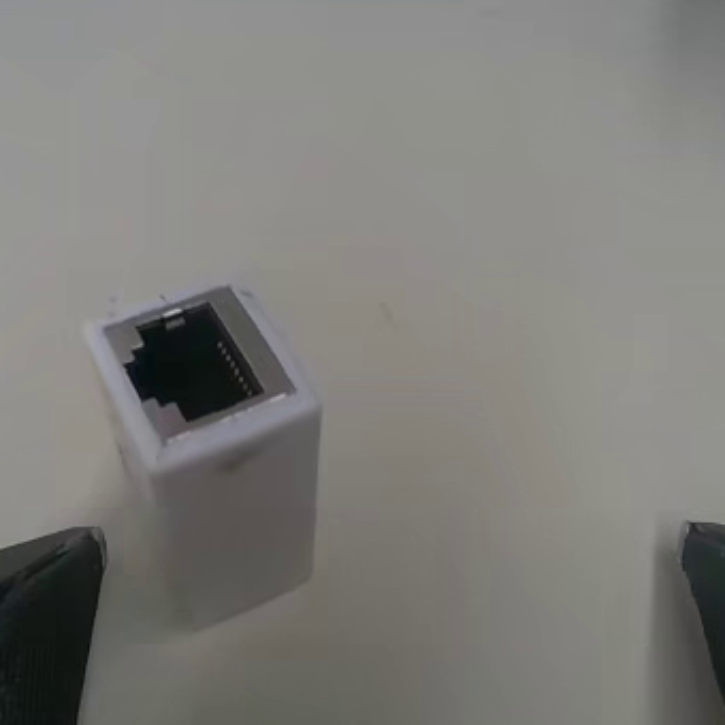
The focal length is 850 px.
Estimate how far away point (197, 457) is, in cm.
7.7
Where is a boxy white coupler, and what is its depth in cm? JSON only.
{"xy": [212, 399], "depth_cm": 8.8}
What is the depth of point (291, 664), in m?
0.097
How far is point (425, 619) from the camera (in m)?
0.100
